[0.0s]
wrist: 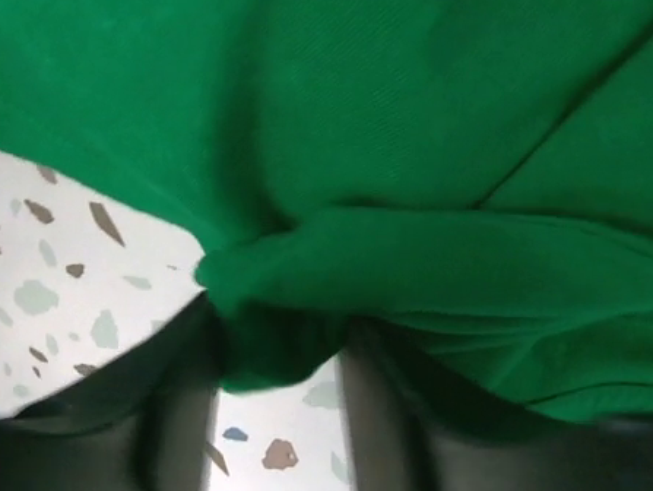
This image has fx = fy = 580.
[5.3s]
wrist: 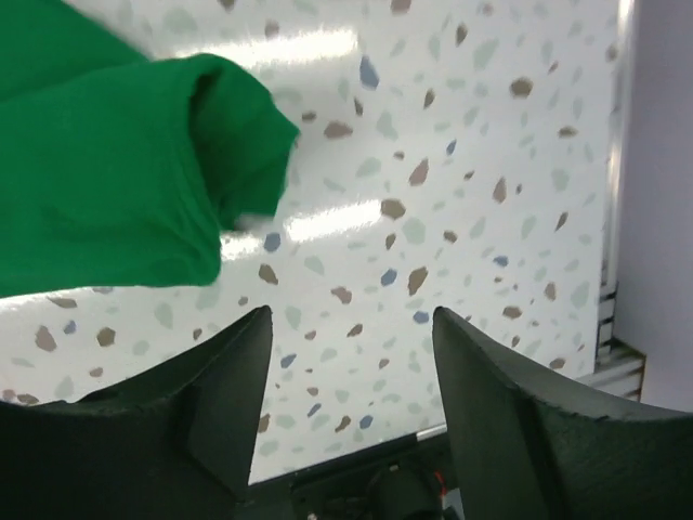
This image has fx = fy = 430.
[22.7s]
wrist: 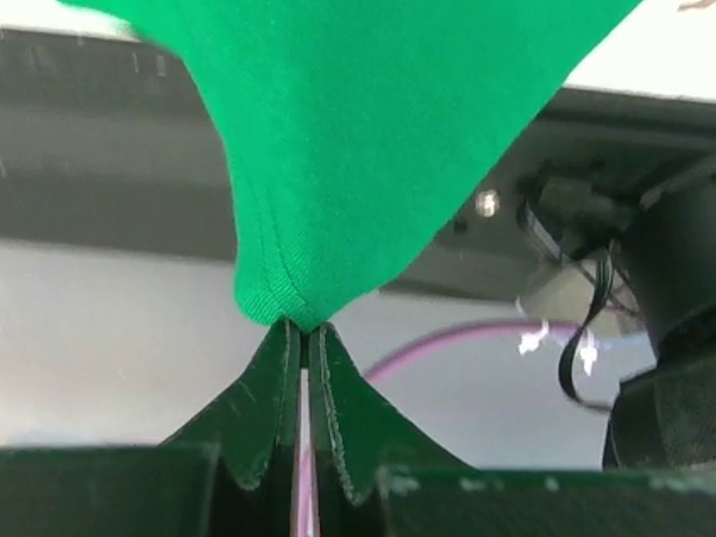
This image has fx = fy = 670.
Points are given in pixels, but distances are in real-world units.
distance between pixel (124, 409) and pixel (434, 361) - 19.9 cm
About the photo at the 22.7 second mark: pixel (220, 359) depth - 36.6 cm
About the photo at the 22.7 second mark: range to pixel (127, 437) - 44.5 cm
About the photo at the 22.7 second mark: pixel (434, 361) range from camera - 36.7 cm
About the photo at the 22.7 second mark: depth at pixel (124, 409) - 41.4 cm
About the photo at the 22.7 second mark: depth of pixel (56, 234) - 28.4 cm
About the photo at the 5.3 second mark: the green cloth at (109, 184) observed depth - 26.2 cm
